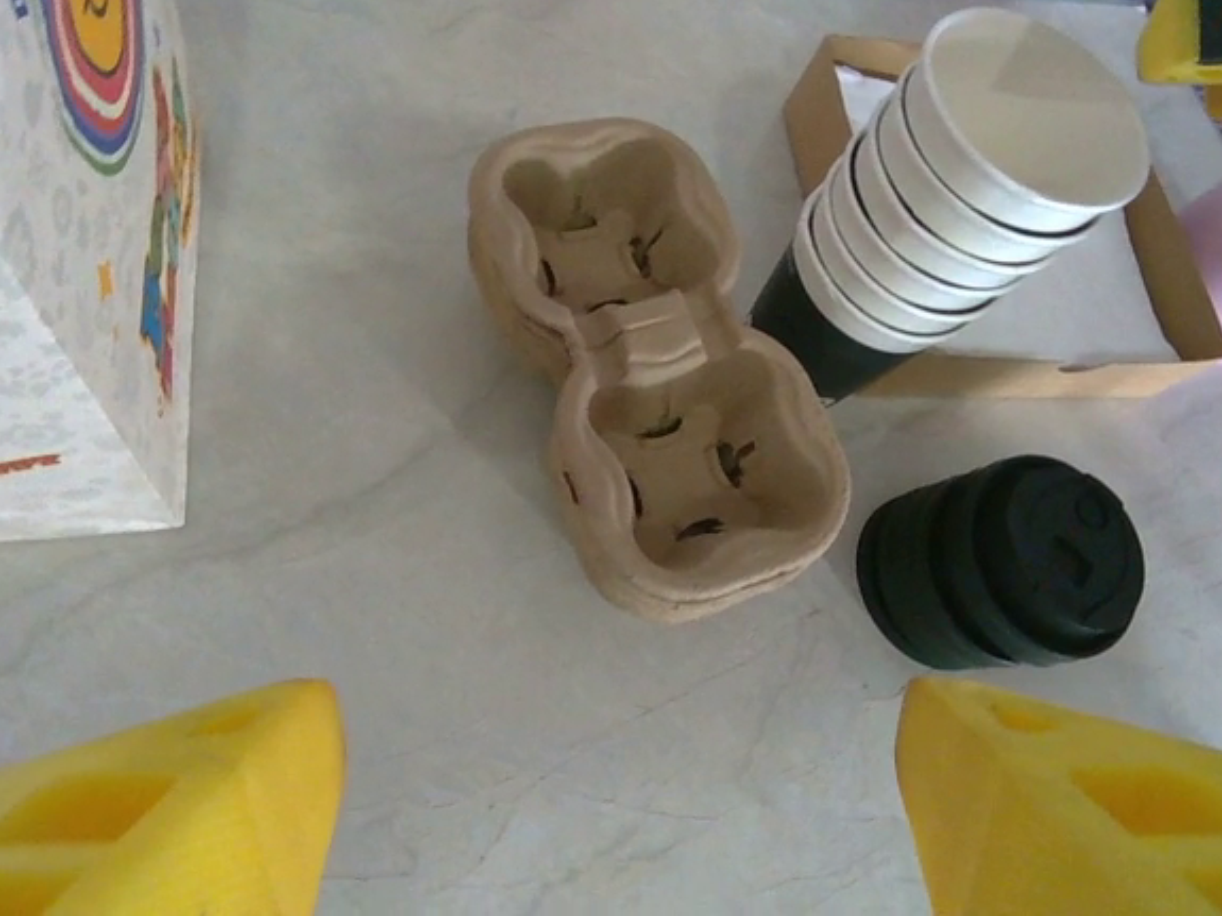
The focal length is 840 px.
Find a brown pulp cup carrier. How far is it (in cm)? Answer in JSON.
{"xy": [702, 481], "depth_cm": 36.2}
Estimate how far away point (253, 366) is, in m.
0.376
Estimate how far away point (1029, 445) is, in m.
0.476
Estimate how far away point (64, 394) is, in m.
0.222
